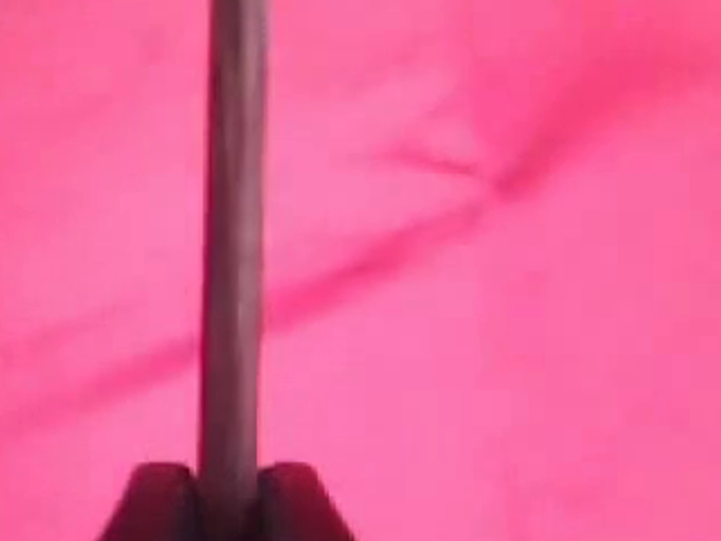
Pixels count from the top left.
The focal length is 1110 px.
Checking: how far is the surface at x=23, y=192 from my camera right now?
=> 179 mm.
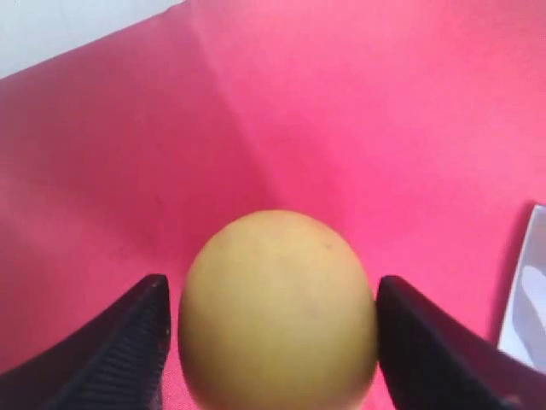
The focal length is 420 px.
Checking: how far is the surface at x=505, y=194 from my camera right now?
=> 150 mm.
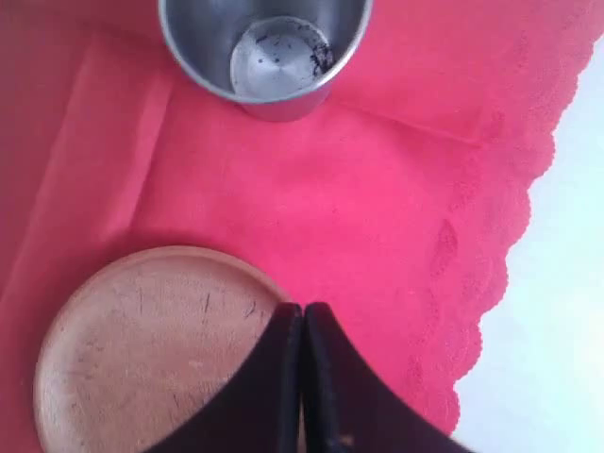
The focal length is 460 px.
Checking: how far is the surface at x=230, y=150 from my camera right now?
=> 248 mm.
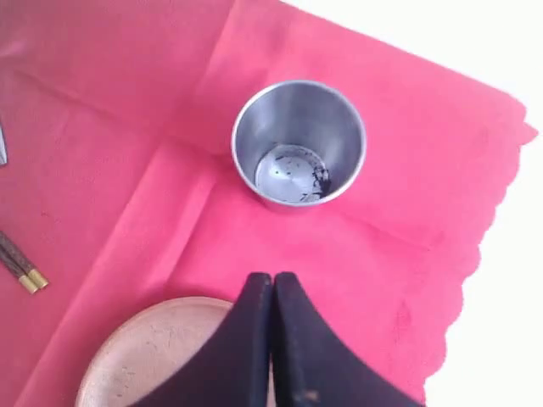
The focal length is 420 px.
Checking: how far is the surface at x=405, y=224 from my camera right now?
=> 309 mm.
